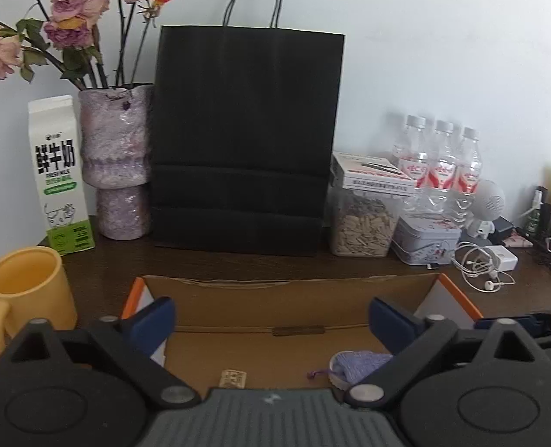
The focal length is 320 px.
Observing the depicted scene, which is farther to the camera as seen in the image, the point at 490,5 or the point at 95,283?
the point at 490,5

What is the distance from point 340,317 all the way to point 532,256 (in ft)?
1.758

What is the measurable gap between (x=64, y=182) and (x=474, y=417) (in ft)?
1.595

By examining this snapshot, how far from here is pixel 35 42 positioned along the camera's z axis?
320mm

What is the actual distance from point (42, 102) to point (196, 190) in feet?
0.889

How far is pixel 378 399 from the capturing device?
0.188ft

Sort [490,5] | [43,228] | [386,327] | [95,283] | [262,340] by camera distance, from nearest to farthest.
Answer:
[386,327] < [262,340] < [95,283] < [490,5] < [43,228]

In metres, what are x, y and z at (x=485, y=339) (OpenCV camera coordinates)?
(0.060, 0.033, 0.074)

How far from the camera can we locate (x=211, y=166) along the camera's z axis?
1.446ft

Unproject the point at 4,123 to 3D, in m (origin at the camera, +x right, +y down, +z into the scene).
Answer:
(-0.573, -0.209, 0.478)

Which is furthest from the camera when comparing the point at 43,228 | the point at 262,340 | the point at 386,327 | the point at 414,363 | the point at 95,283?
the point at 43,228

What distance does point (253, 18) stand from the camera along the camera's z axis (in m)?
0.438

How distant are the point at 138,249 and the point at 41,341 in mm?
420

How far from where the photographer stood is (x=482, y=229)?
56.7 cm

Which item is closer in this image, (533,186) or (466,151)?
(466,151)

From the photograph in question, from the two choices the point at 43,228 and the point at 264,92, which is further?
the point at 43,228

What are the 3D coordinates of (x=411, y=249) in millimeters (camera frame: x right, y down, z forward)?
(215, 41, 481)

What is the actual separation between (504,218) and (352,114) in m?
0.453

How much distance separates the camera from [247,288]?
309 millimetres

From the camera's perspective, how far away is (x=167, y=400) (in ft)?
0.184

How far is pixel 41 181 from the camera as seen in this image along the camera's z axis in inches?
14.20

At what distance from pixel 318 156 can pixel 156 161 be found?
0.748 feet

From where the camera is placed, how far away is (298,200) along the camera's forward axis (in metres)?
0.461
